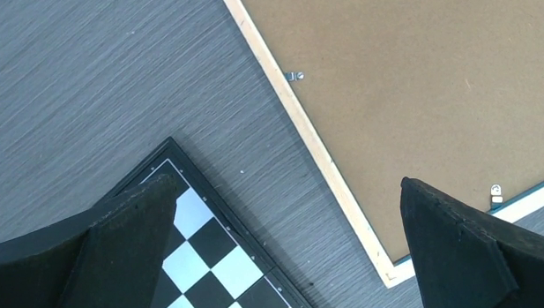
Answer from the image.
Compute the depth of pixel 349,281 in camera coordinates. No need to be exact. roughly 36 cm
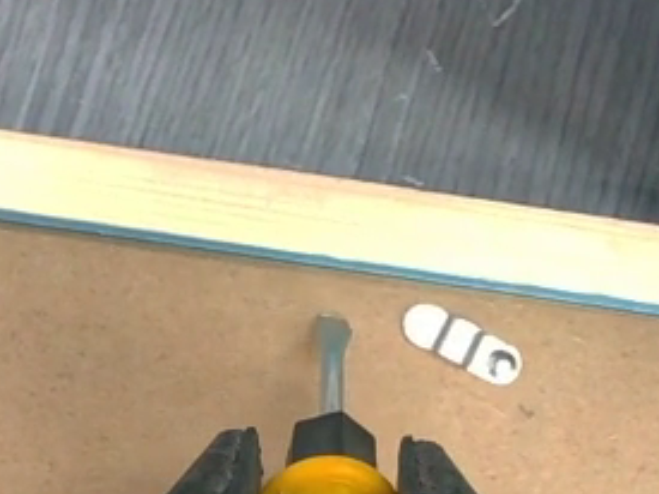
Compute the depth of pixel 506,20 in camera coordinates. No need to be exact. roughly 22 cm
